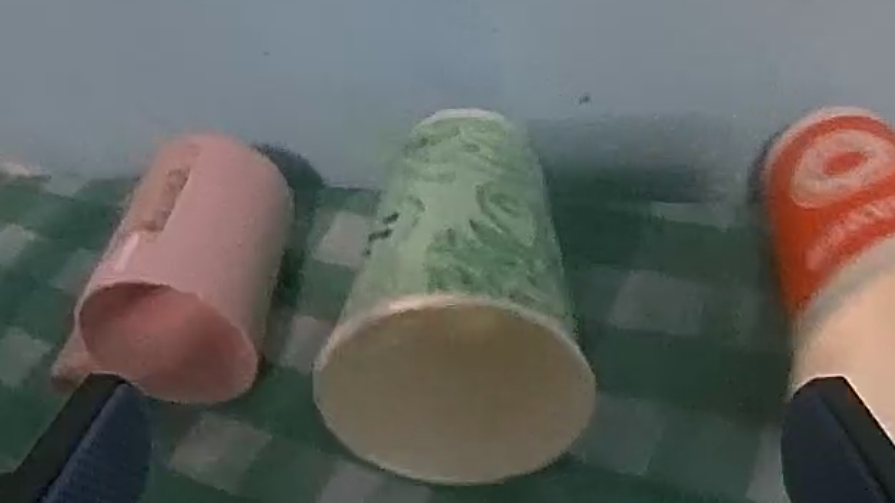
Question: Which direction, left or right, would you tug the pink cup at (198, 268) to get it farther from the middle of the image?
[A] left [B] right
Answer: A

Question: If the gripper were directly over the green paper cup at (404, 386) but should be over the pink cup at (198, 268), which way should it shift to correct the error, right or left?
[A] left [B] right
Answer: A

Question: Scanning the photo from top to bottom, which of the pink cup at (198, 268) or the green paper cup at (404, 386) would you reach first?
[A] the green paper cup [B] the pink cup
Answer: B

